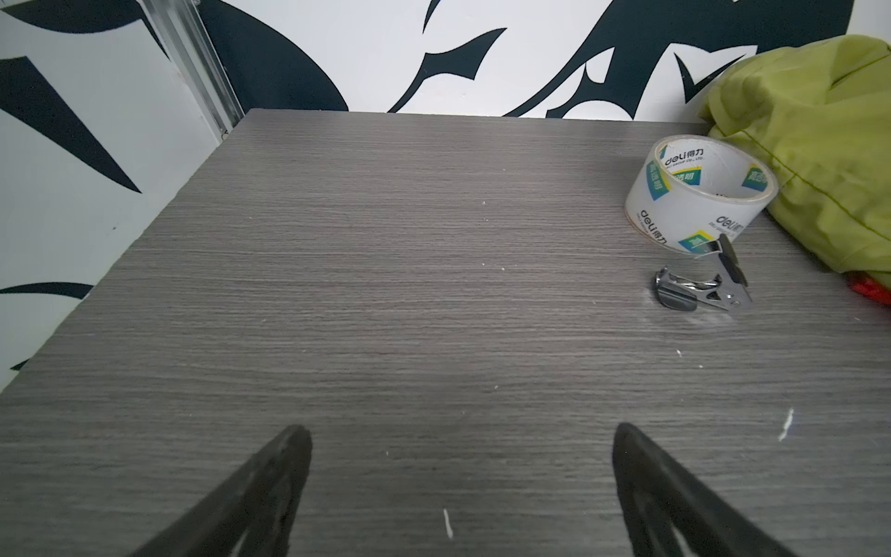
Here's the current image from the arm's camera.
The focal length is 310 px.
Measured at the fingertips, my distance to the tape roll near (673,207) is 23.4 cm.
